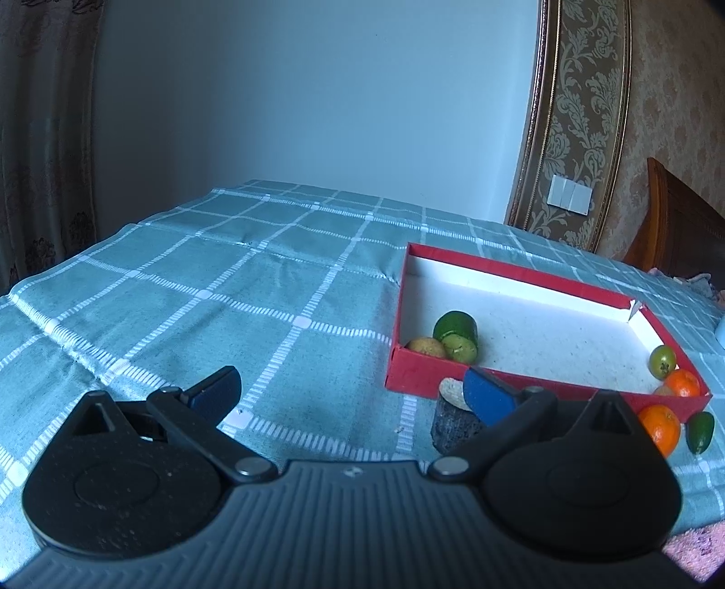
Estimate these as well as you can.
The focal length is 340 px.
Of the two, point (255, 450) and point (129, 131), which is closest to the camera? Point (255, 450)
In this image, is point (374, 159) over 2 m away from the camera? No
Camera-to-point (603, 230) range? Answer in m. 0.948 m
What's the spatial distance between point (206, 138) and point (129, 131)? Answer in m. 0.251 m
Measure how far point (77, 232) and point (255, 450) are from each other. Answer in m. 1.069 m
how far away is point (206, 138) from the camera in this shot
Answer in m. 0.786 m
